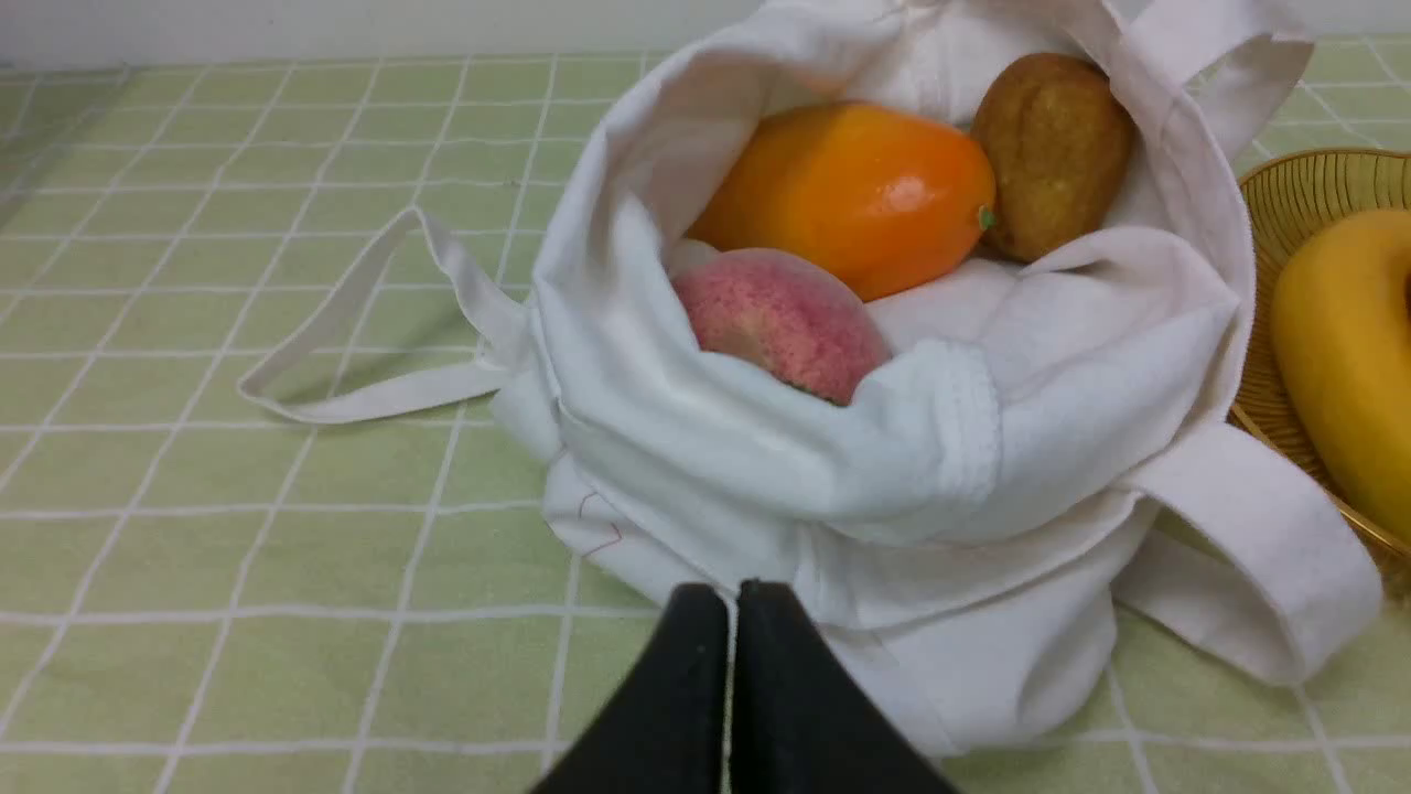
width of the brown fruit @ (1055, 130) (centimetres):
5
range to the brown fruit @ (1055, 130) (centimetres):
30
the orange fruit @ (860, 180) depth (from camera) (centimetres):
30
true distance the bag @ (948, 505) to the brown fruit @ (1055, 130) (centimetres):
16
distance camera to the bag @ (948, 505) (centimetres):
20
